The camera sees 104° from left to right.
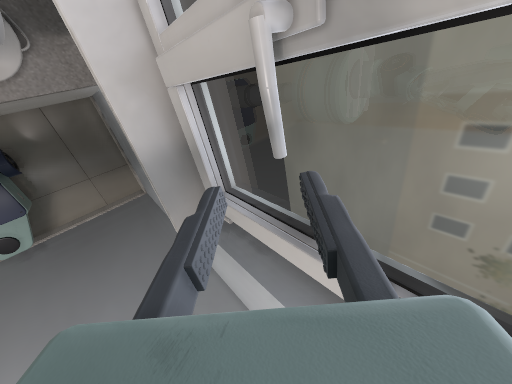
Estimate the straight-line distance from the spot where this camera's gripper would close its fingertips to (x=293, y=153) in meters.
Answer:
2.63

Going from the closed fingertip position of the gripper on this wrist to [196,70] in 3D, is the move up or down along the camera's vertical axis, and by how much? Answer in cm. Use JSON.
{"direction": "up", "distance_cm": 20.2}

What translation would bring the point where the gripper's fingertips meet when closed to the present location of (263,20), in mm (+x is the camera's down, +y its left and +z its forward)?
(-127, -2, 22)

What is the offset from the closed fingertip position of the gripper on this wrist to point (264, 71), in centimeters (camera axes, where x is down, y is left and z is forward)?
(-9.7, -0.4, 3.9)

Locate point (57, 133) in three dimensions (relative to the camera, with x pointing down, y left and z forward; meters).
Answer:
(-0.371, 1.259, 1.281)

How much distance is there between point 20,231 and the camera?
113.2cm

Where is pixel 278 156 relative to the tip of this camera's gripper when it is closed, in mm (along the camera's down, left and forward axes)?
(-32, -20, 83)

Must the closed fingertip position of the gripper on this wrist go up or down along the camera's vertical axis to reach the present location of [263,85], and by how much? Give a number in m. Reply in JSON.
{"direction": "up", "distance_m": 0.089}

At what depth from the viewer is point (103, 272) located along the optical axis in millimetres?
963

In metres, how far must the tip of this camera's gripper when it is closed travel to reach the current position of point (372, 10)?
0.14

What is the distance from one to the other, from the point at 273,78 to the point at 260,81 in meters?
0.01

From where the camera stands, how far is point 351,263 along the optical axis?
0.199ft

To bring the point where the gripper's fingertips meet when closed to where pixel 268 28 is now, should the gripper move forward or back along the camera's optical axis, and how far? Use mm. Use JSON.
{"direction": "forward", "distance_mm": 26}

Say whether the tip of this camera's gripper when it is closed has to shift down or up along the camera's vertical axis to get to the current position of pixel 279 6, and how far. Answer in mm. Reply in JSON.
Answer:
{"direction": "up", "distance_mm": 141}

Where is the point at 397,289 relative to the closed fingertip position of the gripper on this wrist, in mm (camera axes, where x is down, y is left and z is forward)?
(141, -191, 143)

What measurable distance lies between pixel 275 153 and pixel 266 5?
4.72 inches

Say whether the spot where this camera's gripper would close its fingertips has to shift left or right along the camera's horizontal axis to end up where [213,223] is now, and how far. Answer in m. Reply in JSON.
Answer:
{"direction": "left", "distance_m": 0.025}

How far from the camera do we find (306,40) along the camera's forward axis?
0.18 m

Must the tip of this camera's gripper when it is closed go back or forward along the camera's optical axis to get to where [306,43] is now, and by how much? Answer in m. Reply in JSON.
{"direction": "forward", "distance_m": 0.051}

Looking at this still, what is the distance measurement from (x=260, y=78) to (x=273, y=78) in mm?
11
